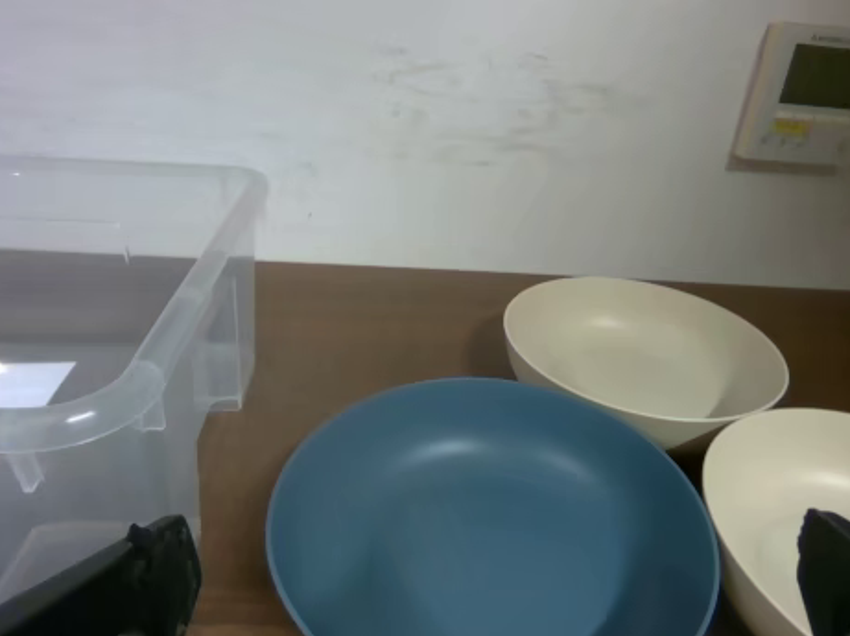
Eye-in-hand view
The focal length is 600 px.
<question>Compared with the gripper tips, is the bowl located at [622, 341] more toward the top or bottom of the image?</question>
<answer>top</answer>
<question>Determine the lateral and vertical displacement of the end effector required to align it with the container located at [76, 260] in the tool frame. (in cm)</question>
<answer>27.6 cm to the left and 5.2 cm down</answer>
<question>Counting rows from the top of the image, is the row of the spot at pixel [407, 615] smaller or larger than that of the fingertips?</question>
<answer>larger</answer>
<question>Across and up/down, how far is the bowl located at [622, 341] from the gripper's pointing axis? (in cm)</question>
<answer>11.6 cm to the right and 15.2 cm down</answer>
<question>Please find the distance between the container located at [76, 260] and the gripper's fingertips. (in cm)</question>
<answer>41.7 cm</answer>
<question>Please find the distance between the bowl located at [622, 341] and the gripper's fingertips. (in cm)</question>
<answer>43.7 cm</answer>
